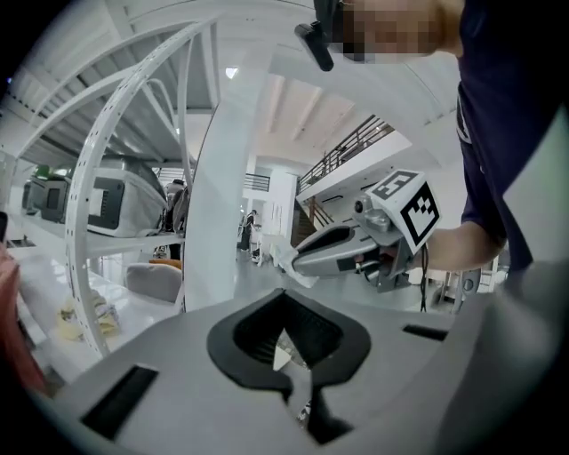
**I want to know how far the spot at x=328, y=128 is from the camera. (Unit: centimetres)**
472.0 centimetres.

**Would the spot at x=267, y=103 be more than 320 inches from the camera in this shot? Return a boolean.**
False

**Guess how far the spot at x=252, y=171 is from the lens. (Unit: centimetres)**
614.6 centimetres.

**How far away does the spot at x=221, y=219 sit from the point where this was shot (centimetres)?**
55.7 centimetres.

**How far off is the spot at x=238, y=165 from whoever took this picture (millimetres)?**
576 millimetres.

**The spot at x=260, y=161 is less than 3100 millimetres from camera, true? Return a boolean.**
False

